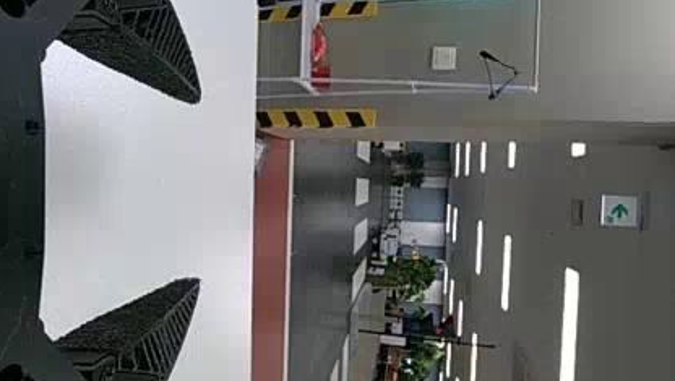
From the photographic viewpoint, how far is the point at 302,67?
172.5 centimetres

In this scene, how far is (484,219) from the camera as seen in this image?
771.6cm

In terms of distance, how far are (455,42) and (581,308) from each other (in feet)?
9.73

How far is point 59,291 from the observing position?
0.21m

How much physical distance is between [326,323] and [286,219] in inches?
85.64

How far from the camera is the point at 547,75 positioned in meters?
1.78

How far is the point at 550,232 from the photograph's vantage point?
4147 millimetres

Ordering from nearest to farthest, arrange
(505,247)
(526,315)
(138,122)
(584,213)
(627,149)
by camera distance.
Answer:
(138,122), (627,149), (584,213), (526,315), (505,247)

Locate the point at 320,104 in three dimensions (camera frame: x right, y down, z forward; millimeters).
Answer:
(-98, -495, 2022)

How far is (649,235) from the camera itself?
8.010 feet

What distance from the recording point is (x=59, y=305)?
8.38 inches

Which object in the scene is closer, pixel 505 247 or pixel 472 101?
pixel 472 101

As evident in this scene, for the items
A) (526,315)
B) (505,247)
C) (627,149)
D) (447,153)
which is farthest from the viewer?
(447,153)

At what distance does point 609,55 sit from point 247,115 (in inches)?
80.11

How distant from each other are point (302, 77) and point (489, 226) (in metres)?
6.65

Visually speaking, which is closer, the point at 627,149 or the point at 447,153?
the point at 627,149

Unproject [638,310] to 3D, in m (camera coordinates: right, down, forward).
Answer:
(2.187, 0.874, 2.519)

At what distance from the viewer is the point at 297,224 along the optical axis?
10.996 ft

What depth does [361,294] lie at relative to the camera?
23.890 feet

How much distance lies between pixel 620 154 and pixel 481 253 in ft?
17.06

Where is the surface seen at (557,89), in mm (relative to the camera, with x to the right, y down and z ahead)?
(1122, -514, 1772)

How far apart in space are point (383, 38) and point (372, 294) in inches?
290.36

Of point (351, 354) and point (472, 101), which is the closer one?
point (472, 101)
